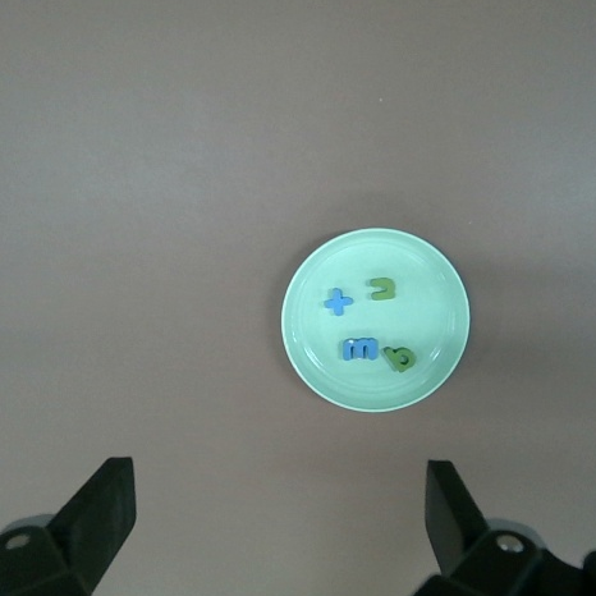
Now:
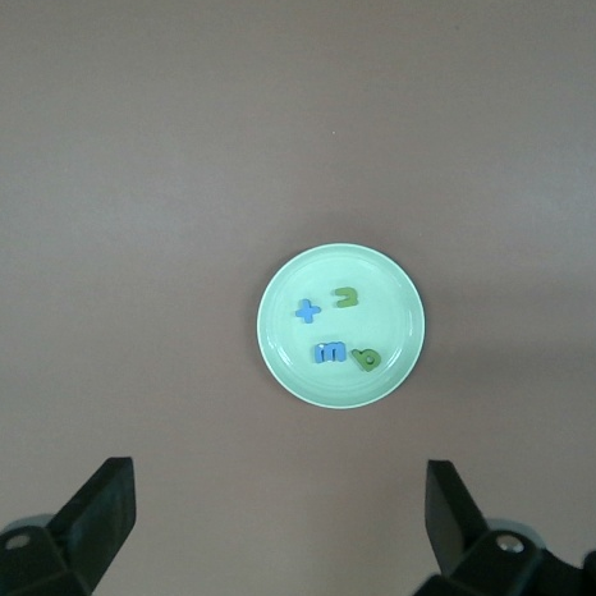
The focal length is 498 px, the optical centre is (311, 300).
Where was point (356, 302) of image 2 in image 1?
[393, 295]
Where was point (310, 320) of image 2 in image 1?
[340, 312]
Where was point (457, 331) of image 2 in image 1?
[502, 333]
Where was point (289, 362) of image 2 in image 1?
[314, 357]
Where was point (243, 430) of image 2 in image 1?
[259, 428]
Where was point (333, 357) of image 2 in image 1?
[363, 354]
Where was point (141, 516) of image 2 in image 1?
[141, 517]
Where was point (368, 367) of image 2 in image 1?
[402, 368]
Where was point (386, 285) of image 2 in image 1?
[429, 278]
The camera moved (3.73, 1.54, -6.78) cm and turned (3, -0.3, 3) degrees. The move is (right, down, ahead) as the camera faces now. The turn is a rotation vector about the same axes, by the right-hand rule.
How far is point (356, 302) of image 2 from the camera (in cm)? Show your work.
Same point in image 1: (393, 295)
Lens distortion: small
Without the rotation = (393, 295) rotated by (-3, 0.3, -3) degrees = (396, 317)
Disparity in x = 396 − 356 = 40 px
Pixels from centre = 396 − 311 = 85 px
Depth = (focal length × move right − pixels from centre × move ahead) ÷ disparity = (498 × 3.73 − 85 × (-6.78)) ÷ 40 = (1857.54 − (-576.3)) ÷ 40 = 2433.84 ÷ 40 = 60.8 cm
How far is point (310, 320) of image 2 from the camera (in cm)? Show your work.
Same point in image 1: (340, 312)
Lens distortion: small
Without the rotation = (340, 312) rotated by (-3, 0.3, -3) degrees = (344, 337)
Disparity in x = 344 − 310 = 34 px
Pixels from centre = 344 − 311 = 33 px
Depth = (focal length × move right − pixels from centre × move ahead) ÷ disparity = (498 × 3.73 − 33 × (-6.78)) ÷ 34 = (1857.54 − (-223.74)) ÷ 34 = 2081.28 ÷ 34 = 61.2 cm
